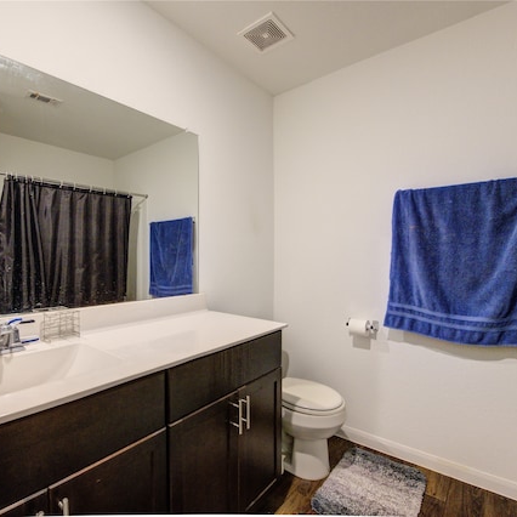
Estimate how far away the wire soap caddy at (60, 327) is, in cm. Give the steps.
Edges: (40, 325), (80, 325)
Physical size ~ 16.7 cm
Apparent size = 80 - 40 = 40 px
Focal length ~ 300 px
Distance from the camera = focal length * physical size / apparent size = 300 * 16.7 / 40 = 125.2 cm
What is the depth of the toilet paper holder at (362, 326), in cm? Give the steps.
Edges: (345, 325), (378, 328)
Physical size ~ 21.3 cm
Apparent size = sqrt((378 - 345)**2 + (328 - 325)**2) = 33 px
Distance from the camera = focal length * physical size / apparent size = 300 * 21.3 / 33 = 193.6 cm
